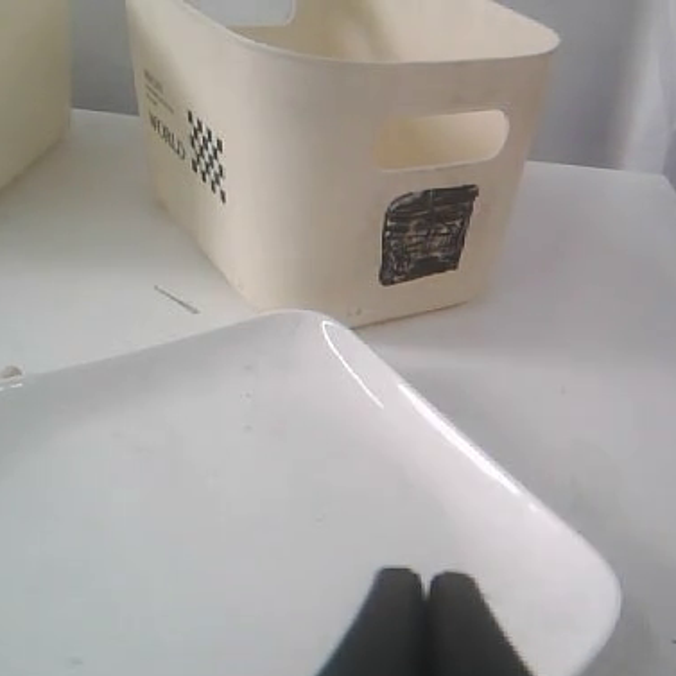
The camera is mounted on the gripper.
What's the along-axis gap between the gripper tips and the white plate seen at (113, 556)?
The fingertips would come level with the white plate seen at (113, 556) after a forward move of 19 centimetres.
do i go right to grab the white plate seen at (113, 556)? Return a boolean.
false
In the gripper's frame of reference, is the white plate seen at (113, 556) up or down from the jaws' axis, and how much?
The up/down move of the end effector in its own frame that lines it up with the white plate seen at (113, 556) is 10 centimetres down.
